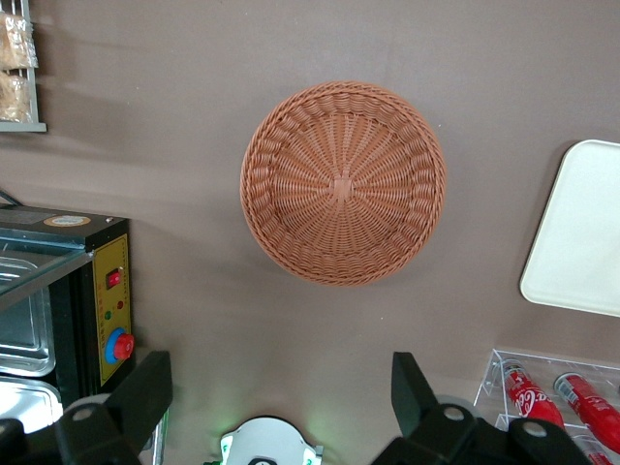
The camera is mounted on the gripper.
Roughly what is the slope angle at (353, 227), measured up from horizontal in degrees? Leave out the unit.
4
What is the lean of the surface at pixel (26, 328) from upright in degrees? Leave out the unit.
88
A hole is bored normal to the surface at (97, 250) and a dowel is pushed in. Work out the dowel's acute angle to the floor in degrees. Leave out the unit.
1
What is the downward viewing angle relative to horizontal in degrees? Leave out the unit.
74
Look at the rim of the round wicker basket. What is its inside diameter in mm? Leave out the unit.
273
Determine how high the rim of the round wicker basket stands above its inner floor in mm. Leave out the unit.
48
